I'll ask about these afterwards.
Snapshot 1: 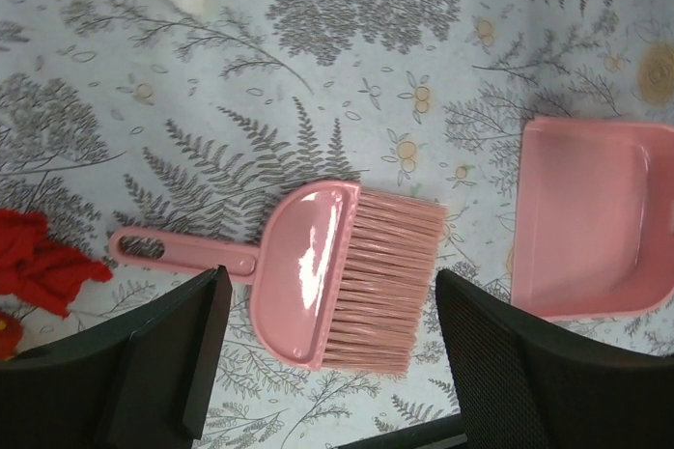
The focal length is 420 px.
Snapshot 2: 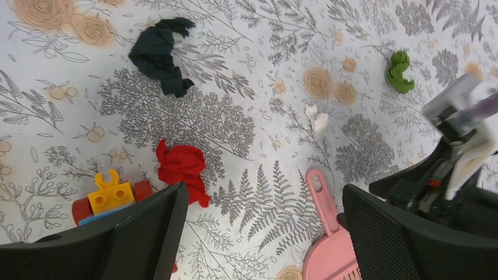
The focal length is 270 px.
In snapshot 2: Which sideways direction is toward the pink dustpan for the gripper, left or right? right
